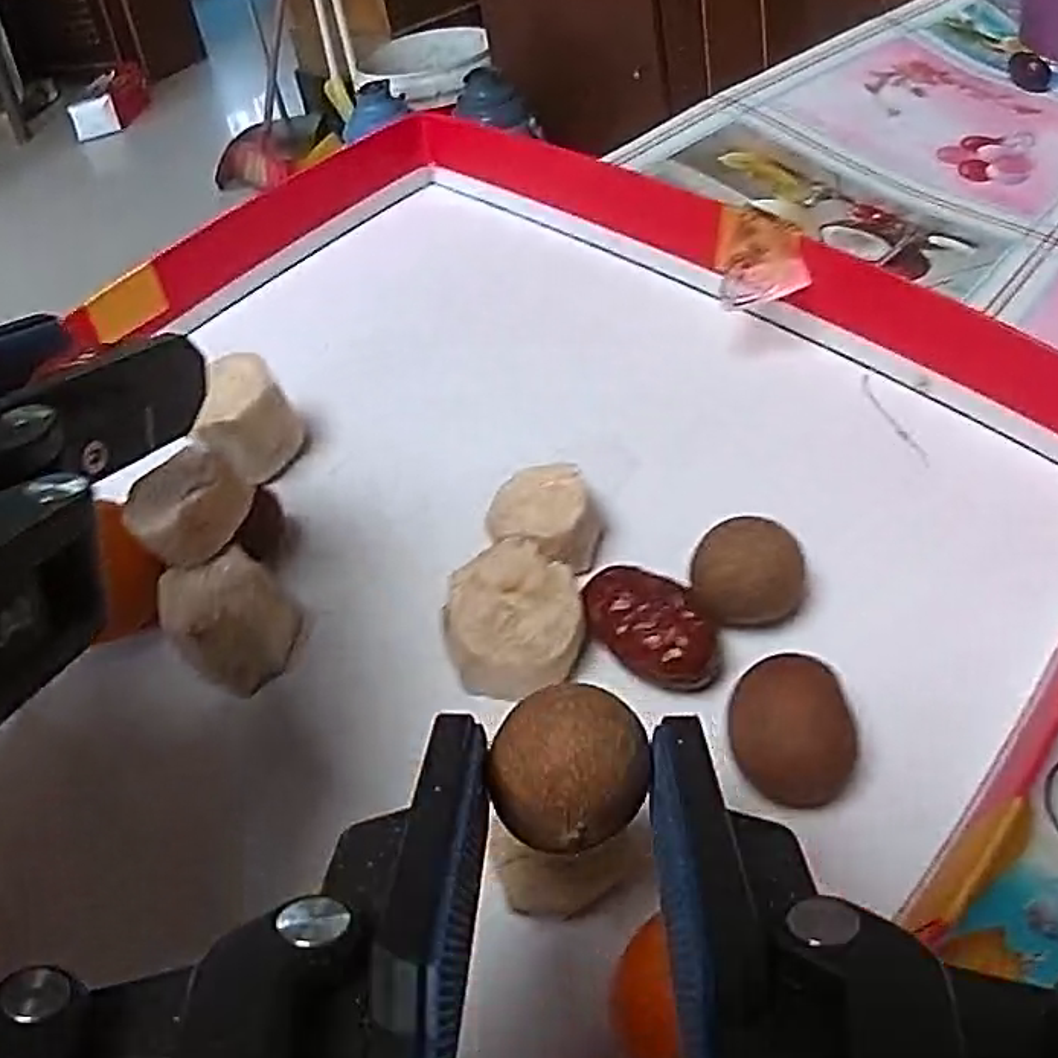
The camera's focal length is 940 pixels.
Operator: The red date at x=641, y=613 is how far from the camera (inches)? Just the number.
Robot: 6.8
